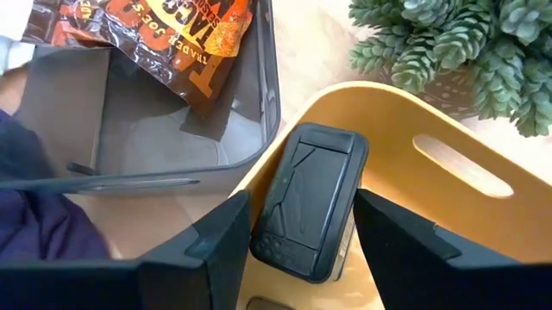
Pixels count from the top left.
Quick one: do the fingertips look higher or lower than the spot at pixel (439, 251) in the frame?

higher

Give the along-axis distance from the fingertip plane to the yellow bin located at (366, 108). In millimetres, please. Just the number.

41

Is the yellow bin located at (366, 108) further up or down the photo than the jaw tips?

up

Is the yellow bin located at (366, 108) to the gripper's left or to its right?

right

